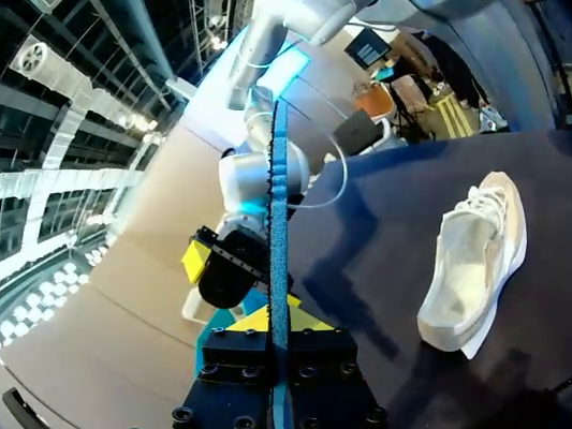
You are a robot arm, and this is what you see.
- estimated depth of pixel (361,267) (feet): 1.6
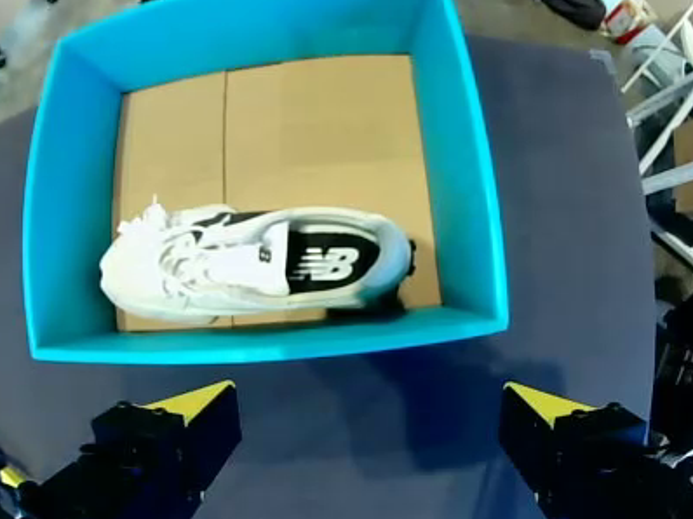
- estimated depth of pixel (444,86) (feet): 0.9
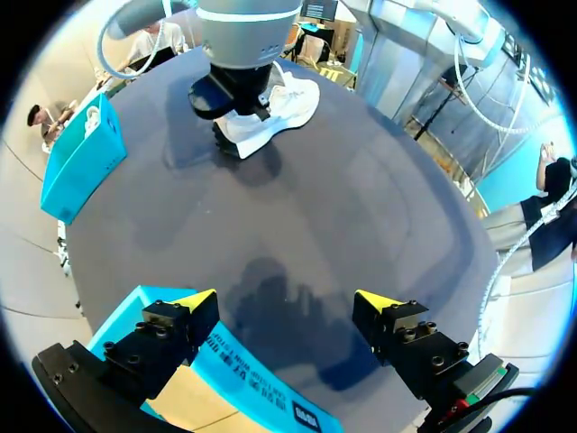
- estimated depth of pixel (215,237) (feet): 1.0
